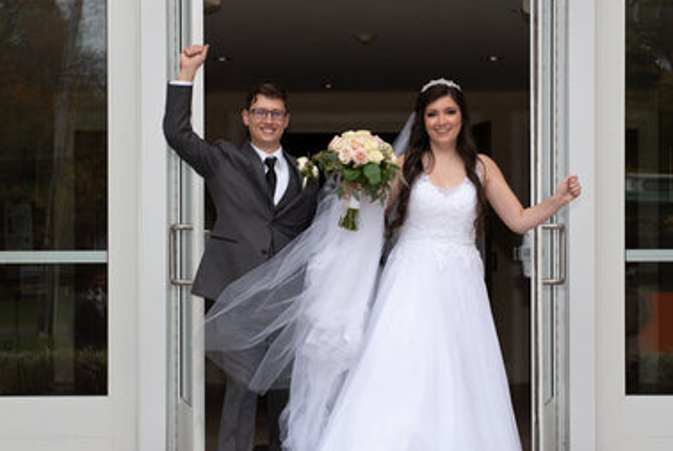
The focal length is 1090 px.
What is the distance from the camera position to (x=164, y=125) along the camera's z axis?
161 inches

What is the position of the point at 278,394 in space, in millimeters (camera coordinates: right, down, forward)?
(-230, 672, 4292)

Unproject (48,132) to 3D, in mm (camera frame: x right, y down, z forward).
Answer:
(-1275, -410, 4834)

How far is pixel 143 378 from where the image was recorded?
186 inches

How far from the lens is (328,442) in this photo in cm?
403

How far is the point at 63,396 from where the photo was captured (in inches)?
189

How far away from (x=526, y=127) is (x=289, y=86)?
2230 mm

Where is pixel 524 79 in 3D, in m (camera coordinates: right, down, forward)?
(1.65, -1.28, 9.62)

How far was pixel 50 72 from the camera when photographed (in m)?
4.85

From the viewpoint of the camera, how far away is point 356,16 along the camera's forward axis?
726cm

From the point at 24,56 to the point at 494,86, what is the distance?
5966 mm

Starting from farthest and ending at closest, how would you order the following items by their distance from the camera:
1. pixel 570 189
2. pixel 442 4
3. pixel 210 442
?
pixel 442 4
pixel 210 442
pixel 570 189

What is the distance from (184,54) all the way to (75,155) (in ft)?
3.43

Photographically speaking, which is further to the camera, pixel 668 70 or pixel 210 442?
pixel 210 442

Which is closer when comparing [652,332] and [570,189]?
[570,189]

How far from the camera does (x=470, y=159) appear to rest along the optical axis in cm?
435

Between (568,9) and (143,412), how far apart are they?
255 cm

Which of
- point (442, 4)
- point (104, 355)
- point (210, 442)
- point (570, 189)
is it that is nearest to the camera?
point (570, 189)

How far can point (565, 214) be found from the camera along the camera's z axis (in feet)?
15.7

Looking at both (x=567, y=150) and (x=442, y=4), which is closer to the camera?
(x=567, y=150)

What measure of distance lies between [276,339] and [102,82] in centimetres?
152

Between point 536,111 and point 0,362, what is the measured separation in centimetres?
255

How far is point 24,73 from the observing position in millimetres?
4841
